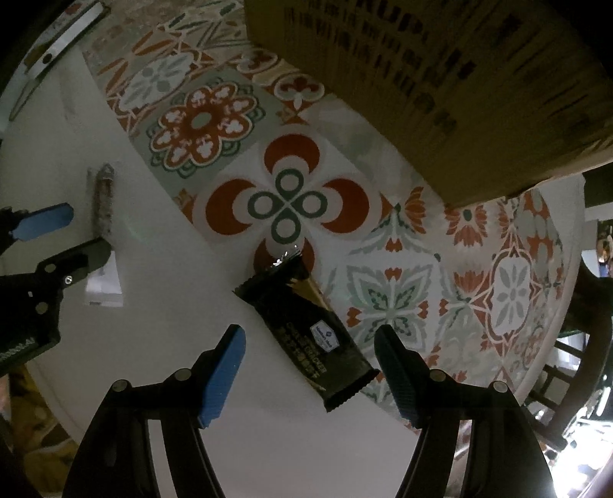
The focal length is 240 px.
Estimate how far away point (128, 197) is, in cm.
12.1
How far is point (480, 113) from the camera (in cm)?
6.8
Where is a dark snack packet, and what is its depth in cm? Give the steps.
Location: (284, 293)
Edges: (283, 349), (335, 314)
Span in the image = √((335 - 283)² + (349 - 314)²) = 63 px
True span ≈ 3.4 cm
Depth = focal length × true span / span in the image = 240 × 3.4 / 63 = 13.0 cm
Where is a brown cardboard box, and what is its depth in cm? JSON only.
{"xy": [494, 137], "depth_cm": 7.1}
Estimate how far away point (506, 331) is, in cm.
15.0
